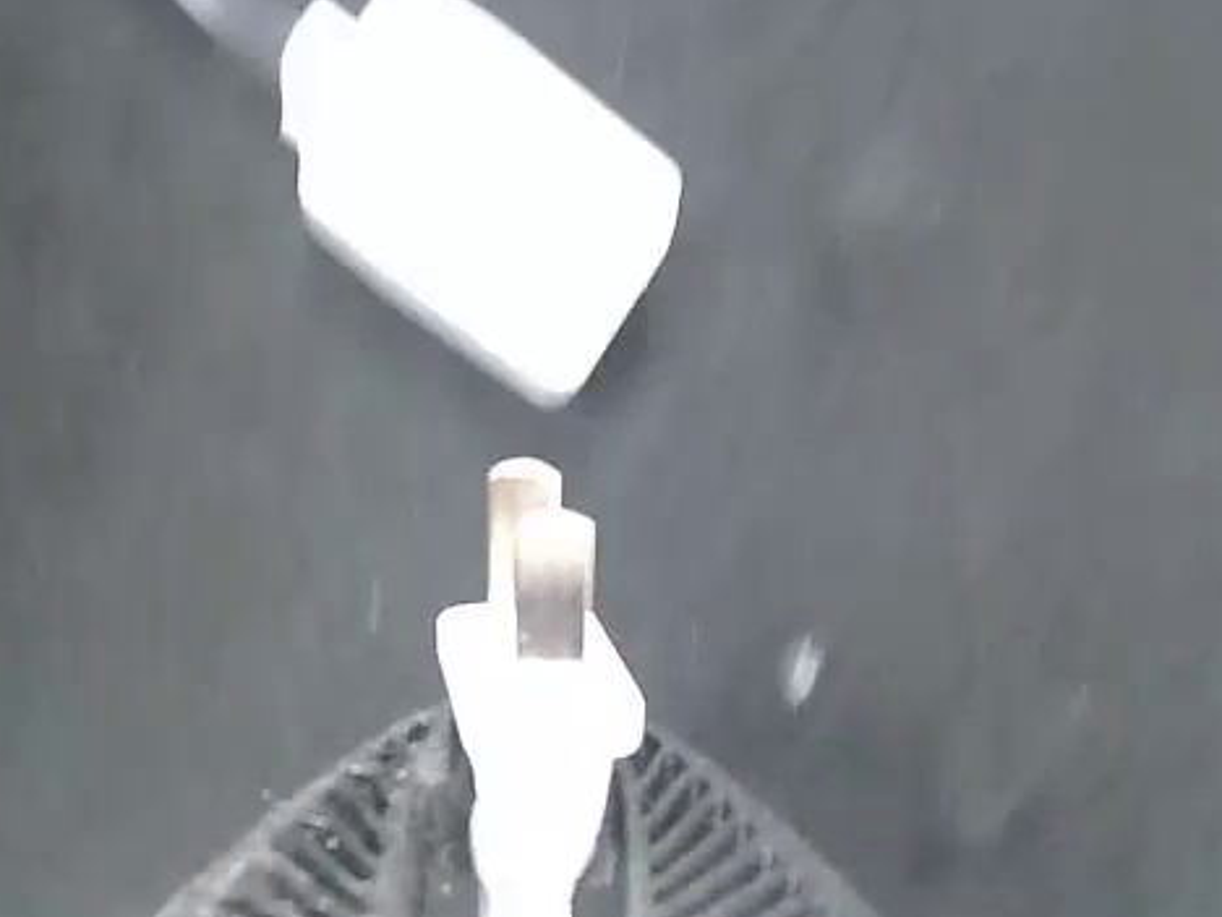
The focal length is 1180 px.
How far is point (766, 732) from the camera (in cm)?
19.2
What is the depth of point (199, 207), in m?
0.176
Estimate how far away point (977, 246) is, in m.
0.202
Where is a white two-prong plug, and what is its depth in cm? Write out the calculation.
Position in the image: (544, 698)
Endpoints: (468, 754), (644, 733)
Size in pixels = sqrt((644 - 468)**2 + (754 - 733)**2) = 177 px
True size ~ 1.8 cm
Depth = focal length * true size / size in pixels = 1180 * 1.8 / 177 = 12.0 cm
